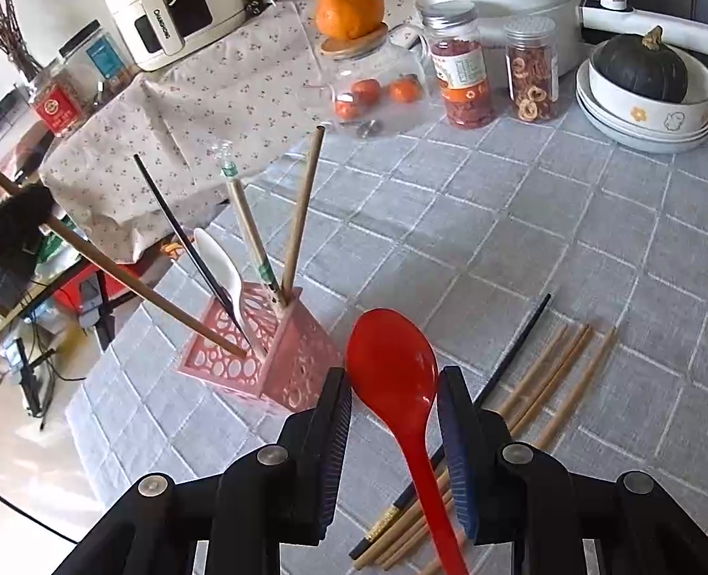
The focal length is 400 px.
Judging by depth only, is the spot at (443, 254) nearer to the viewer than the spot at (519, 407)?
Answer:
No
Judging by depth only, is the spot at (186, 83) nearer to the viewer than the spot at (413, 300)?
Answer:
No
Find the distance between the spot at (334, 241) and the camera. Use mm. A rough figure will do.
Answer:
Maybe 405mm.
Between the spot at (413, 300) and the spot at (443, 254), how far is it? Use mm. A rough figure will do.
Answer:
Around 52mm, point to point.
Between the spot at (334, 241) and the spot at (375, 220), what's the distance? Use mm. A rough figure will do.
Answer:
Estimated: 47mm.
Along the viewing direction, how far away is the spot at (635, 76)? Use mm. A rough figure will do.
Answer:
It's roughly 272mm from the lens.
